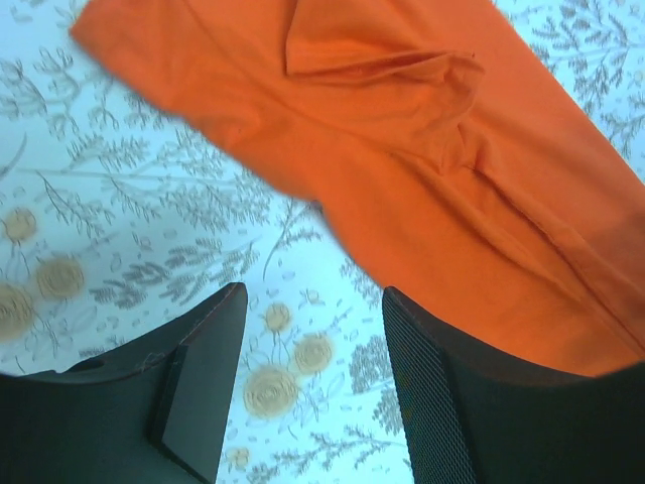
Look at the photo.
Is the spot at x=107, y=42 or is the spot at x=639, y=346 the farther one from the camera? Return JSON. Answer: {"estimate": "spot at x=639, y=346"}
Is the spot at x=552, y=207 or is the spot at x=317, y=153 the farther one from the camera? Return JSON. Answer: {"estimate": "spot at x=552, y=207"}
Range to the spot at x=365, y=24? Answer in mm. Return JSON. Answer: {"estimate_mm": 259}
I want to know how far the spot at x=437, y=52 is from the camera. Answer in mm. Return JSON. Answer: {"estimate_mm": 274}
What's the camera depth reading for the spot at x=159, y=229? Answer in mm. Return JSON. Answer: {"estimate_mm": 259}
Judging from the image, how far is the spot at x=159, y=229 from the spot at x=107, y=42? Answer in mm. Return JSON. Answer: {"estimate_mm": 118}
